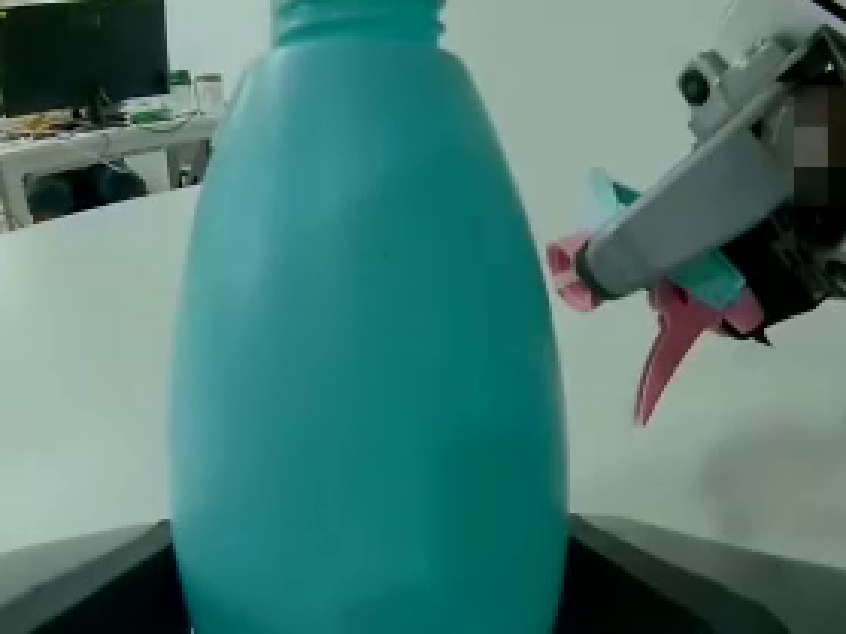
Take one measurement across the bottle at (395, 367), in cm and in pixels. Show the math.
Actual size ≈ 5.5 cm
Edges: (174, 367), (556, 367)
Size in the image = 556 - 174 = 382 px
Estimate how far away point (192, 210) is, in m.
0.521
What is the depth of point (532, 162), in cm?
104.1
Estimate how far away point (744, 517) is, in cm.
15.8
